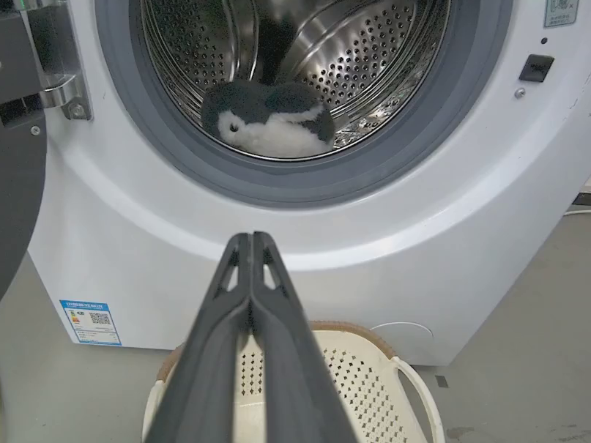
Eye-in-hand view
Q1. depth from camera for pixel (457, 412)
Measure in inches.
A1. roughly 22.7 in

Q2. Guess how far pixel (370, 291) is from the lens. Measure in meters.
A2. roughly 0.469 m

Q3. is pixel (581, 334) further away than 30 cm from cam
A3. yes

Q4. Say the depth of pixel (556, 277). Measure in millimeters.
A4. roughly 841 mm

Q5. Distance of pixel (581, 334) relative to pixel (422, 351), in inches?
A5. roughly 15.5 in

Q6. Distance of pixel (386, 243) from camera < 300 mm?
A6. no

